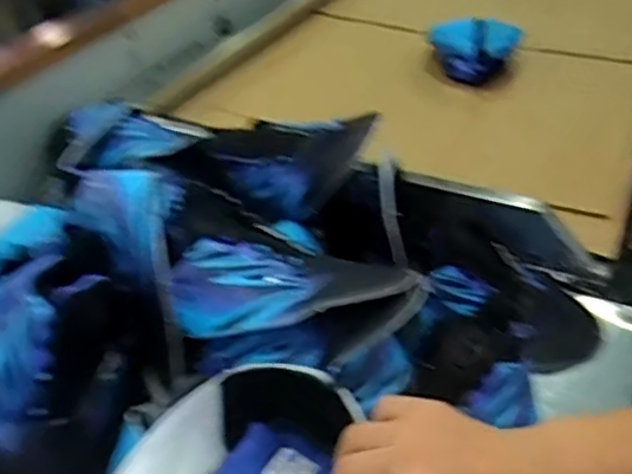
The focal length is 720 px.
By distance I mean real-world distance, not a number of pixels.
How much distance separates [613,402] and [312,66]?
3.315 ft

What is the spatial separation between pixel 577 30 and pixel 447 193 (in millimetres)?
900

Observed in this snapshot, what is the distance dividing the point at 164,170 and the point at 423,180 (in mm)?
280

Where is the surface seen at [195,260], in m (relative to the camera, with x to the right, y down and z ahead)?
(-0.091, 0.017, 0.571)

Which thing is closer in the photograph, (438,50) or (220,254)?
(220,254)

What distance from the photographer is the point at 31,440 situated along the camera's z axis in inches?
21.63

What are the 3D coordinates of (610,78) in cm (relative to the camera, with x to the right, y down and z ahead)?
(48.3, -26.0, 112.3)

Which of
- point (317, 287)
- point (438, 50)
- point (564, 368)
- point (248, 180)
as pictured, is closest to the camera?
point (317, 287)

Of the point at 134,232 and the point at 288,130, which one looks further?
the point at 288,130

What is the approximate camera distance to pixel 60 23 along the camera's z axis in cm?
271.8

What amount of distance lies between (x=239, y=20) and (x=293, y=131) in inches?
19.20

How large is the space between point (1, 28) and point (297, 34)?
60.29 inches

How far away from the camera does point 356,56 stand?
4.562 ft

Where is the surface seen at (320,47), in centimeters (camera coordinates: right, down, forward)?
(1.2, -37.9, 142.7)

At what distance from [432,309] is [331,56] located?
2.828ft

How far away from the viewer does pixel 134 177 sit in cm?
62.7

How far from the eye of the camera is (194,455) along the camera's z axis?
1.613 ft

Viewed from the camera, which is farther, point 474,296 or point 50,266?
point 474,296

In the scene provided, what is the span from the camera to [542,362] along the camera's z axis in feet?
2.164

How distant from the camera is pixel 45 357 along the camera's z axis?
0.539 m

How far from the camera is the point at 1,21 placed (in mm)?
2561

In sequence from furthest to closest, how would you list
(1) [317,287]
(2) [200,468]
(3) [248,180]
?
(3) [248,180]
(1) [317,287]
(2) [200,468]

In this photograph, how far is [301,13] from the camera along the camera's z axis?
1.390m
